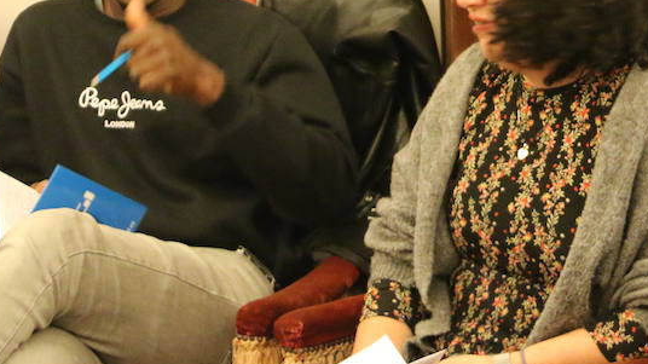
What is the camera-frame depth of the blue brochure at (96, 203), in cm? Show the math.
Edges: (39, 193), (145, 215)
Real span parallel to the image plane ≈ 19.4 cm
Apparent span = √((145 - 39)² + (215 - 193)²) = 108 px
Focal length ≈ 1500 px
Distance = focal length × real span / apparent span = 1500 × 19.4 / 108 = 269.4 cm
